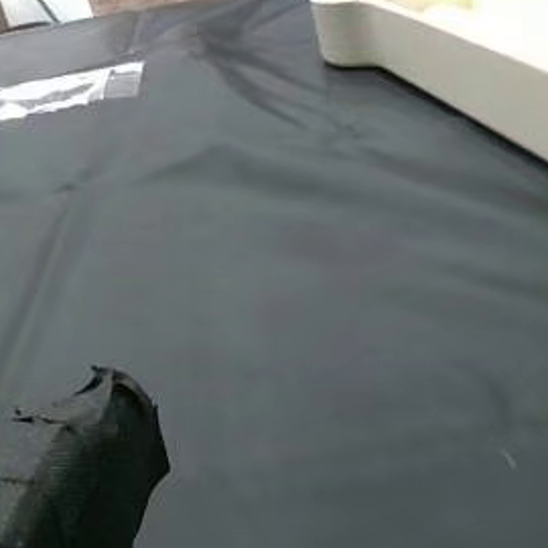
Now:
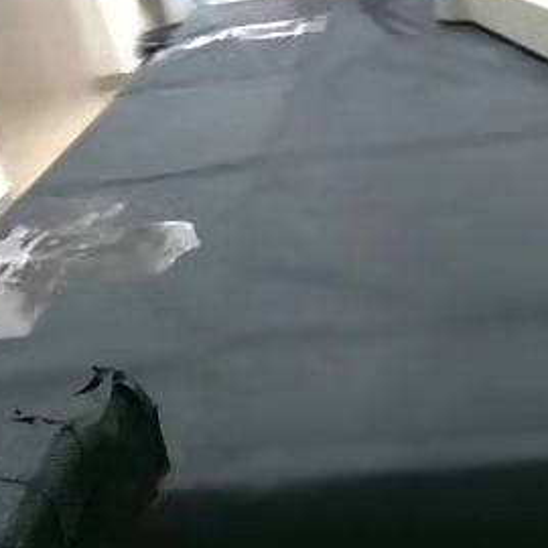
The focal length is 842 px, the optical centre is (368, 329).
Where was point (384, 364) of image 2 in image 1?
out of view
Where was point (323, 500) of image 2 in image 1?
out of view
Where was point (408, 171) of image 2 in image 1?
out of view
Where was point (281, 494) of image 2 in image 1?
out of view
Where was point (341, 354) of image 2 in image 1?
out of view
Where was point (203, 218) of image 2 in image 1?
out of view
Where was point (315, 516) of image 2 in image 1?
out of view
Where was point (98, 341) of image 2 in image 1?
out of view
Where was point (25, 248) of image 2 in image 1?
out of view
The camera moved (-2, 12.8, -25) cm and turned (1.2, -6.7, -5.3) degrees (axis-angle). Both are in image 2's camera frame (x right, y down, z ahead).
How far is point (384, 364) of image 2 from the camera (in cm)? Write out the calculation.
Match in image 1: out of view, so can't triangulate
Depth by eye ≈ 26.9 cm
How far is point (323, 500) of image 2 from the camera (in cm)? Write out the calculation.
Match in image 1: out of view, so can't triangulate
Depth by eye ≈ 22.3 cm
